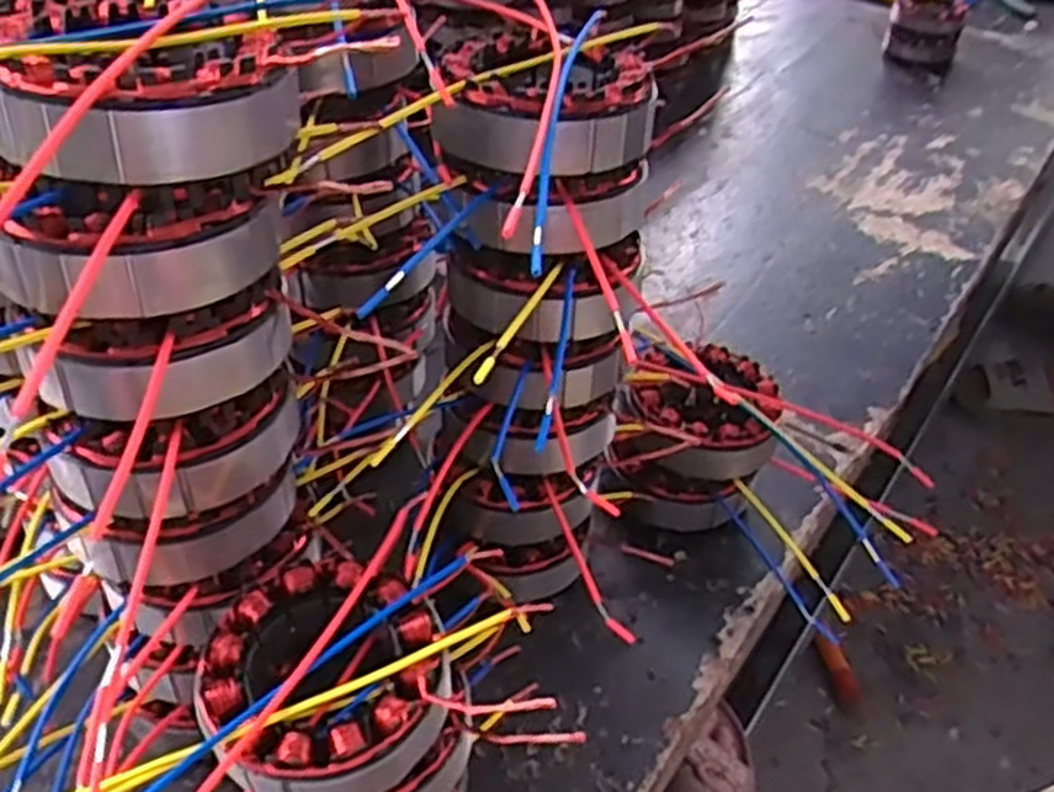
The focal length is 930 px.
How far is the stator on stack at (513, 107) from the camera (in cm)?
36.6
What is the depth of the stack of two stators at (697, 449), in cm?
53.8
